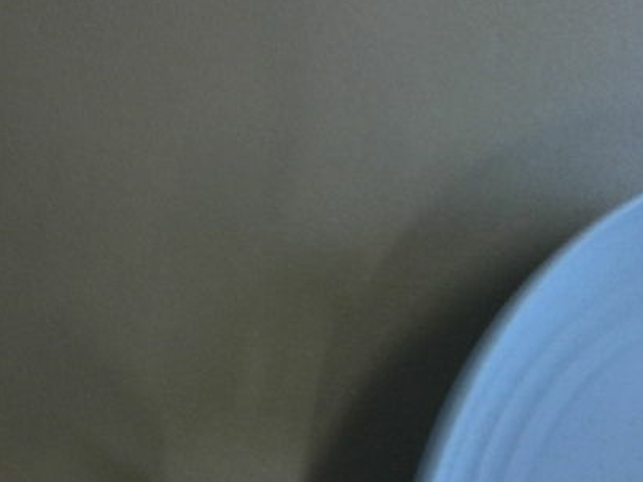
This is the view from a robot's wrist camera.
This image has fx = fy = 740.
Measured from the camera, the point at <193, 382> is 16.9 cm away.
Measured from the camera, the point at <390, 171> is 18.5 cm away.
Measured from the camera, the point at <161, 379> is 16.7 cm away.
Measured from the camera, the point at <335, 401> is 18.1 cm away.
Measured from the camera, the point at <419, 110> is 18.8 cm away.
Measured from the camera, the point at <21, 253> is 15.7 cm away.
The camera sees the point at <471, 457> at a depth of 18.2 cm.
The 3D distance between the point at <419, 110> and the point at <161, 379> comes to 9.1 cm.
